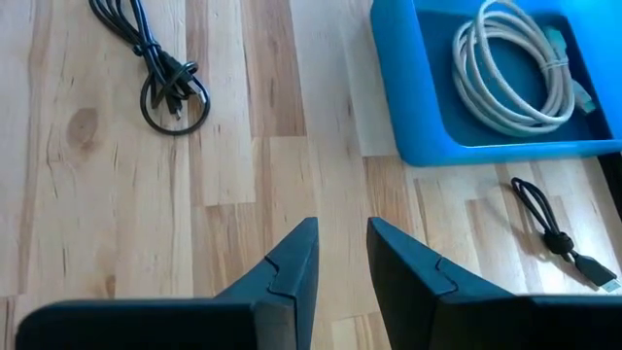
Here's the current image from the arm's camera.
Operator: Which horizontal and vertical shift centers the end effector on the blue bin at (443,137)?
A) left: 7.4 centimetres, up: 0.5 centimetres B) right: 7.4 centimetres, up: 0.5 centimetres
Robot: B)
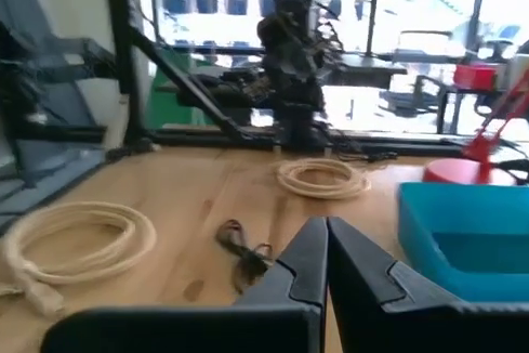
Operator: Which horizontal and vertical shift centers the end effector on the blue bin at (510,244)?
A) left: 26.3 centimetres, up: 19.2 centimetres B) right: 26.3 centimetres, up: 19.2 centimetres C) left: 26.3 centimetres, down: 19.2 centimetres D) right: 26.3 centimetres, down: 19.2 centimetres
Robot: D)
